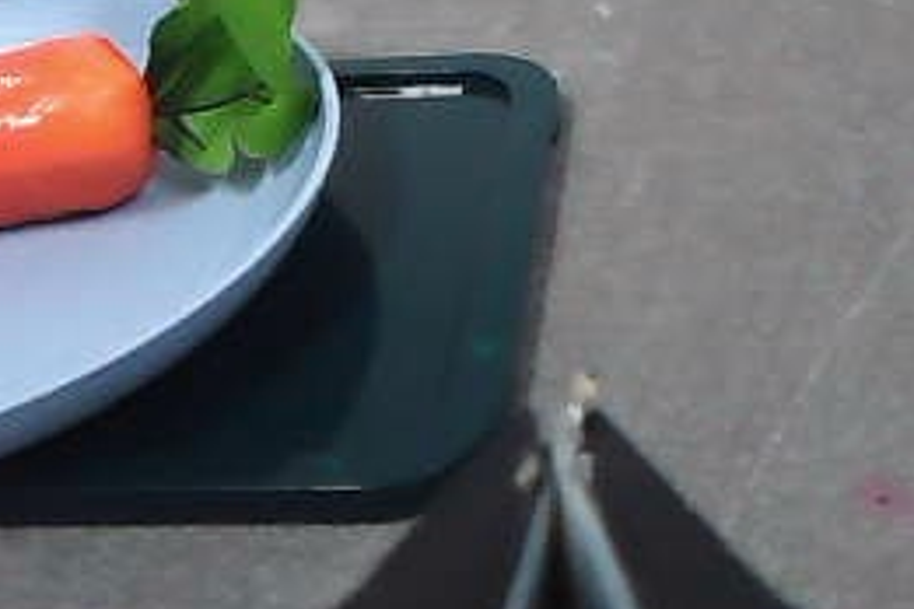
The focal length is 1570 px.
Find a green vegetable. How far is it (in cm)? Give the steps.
Position in the image: (236, 99)
Endpoints: (148, 46), (291, 9)
Apparent size = sqrt((291 - 148)**2 + (46 - 9)**2) = 148 px
Actual size ~ 3.4 cm
Depth = focal length * actual size / apparent size = 1570 * 3.4 / 148 = 36.1 cm
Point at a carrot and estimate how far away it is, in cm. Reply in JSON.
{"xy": [43, 131], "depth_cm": 34.9}
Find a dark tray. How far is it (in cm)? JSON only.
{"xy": [369, 362], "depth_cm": 32.7}
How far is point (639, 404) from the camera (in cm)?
31.7
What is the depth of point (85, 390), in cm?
29.1
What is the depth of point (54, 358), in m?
0.329
